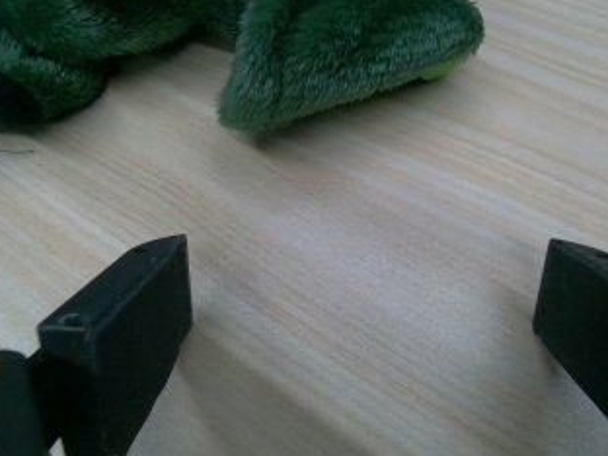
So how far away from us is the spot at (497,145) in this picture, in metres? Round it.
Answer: 0.13m.
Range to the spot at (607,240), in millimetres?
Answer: 110mm.
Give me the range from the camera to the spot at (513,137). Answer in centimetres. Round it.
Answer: 13cm.
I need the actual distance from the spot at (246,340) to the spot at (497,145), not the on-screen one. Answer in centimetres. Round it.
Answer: 9cm.
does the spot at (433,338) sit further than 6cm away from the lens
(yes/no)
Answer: Yes.
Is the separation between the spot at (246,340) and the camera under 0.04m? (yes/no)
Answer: No.
